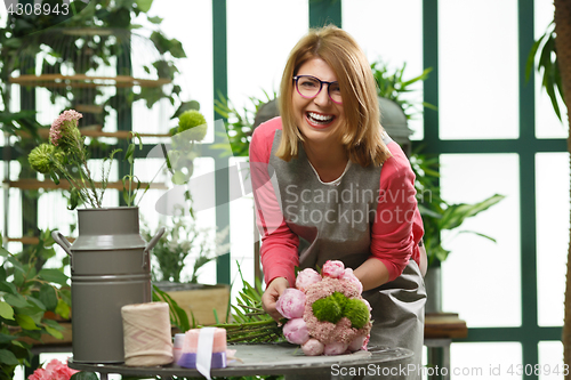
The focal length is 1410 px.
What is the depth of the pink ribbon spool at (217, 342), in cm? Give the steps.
Endpoints: (183, 341), (226, 340)
Physical size ≈ 8.7 cm
Apparent size = √((226 - 183)² + (341 - 340)²) = 43 px
Distance from the camera = focal length × physical size / apparent size = 1410 × 8.7 / 43 = 285.3 cm
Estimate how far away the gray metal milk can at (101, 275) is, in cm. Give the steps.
Endpoints: (110, 207), (109, 363)
Physical size ≈ 32.7 cm
Apparent size = √((110 - 109)² + (363 - 207)²) = 156 px
Distance from the camera = focal length × physical size / apparent size = 1410 × 32.7 / 156 = 295.6 cm
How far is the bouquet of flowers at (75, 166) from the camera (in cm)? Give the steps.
Endpoints: (37, 145), (101, 207)
Physical size ≈ 19.1 cm
Apparent size = √((101 - 37)² + (207 - 145)²) = 89 px
Distance from the camera = focal length × physical size / apparent size = 1410 × 19.1 / 89 = 302.6 cm
